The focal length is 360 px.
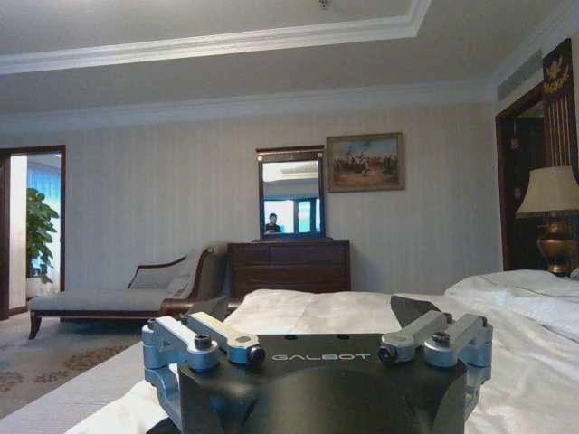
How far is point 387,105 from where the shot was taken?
374.7 centimetres

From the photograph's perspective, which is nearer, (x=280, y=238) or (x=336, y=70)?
(x=336, y=70)

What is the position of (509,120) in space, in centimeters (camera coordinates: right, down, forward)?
(214.7, -98.4, 345.8)

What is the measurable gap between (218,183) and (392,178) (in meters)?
1.861

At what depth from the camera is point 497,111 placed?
3.553 metres

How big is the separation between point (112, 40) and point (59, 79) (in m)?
0.825

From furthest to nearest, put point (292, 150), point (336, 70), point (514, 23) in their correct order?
point (292, 150)
point (336, 70)
point (514, 23)

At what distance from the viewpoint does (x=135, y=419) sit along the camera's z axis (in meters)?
0.556

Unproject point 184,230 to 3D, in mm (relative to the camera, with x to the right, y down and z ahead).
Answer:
(-1172, 98, 3934)

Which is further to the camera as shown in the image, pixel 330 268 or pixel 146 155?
pixel 146 155

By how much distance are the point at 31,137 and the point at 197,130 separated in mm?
2039

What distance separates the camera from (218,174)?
392.3 centimetres

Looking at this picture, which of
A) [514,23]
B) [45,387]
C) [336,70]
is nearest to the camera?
[45,387]

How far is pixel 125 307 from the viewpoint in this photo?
10.714 feet

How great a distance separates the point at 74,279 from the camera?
4.033 m

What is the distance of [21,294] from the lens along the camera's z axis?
4.516 metres

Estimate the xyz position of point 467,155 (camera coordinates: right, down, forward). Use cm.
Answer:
(181.6, -67.0, 363.7)

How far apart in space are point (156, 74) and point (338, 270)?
2484 millimetres

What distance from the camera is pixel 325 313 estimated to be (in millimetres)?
1280

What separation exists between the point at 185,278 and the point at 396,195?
227.0 centimetres

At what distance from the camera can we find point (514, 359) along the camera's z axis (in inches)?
31.22

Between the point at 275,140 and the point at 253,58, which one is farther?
the point at 275,140

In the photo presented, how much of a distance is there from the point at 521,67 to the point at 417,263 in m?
1.997
